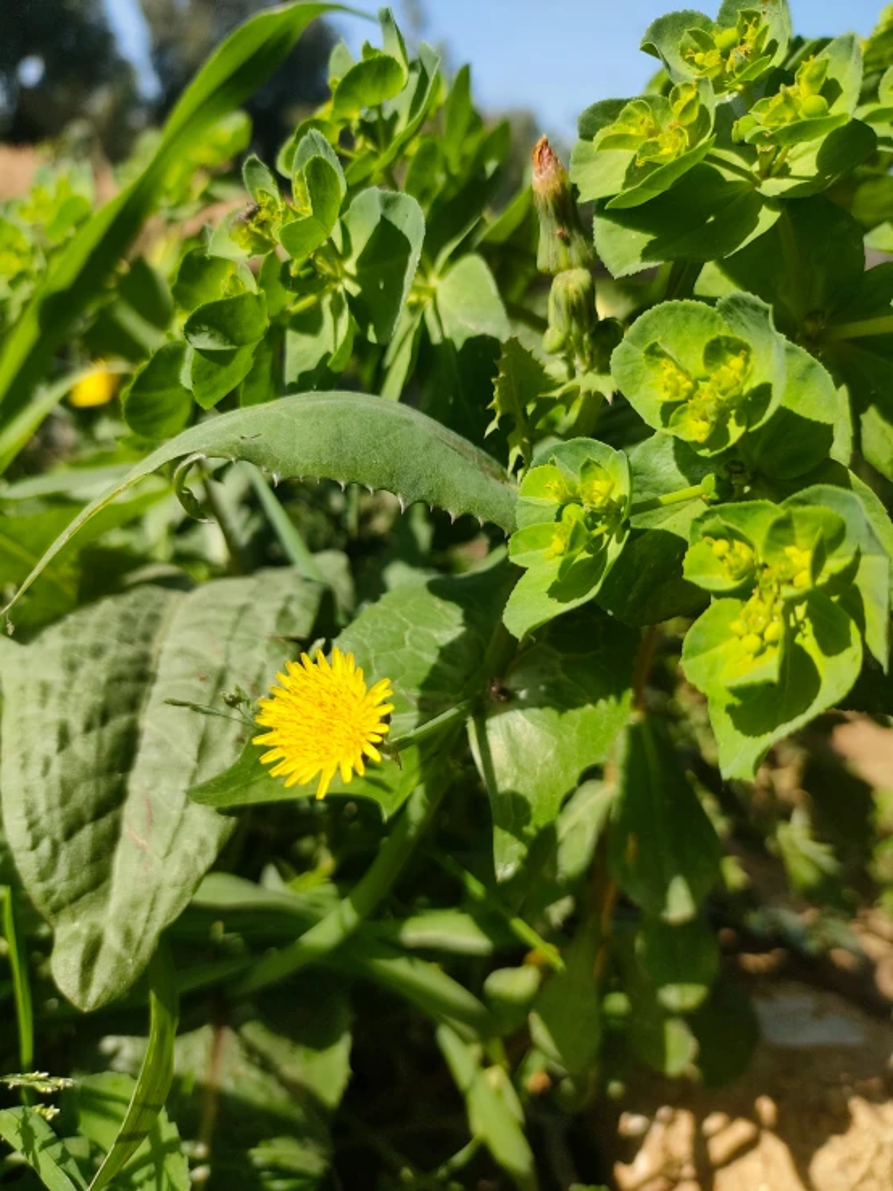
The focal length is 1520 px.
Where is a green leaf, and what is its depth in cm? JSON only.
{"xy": [552, 726], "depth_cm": 25.3}
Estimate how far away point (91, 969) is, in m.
0.248
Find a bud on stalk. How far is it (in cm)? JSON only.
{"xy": [556, 215], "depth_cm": 25.2}
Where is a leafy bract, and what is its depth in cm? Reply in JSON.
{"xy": [566, 531], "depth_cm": 22.6}
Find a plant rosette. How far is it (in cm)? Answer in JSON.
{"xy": [772, 618], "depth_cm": 21.2}
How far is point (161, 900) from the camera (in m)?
0.253
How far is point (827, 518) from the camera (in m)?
0.207
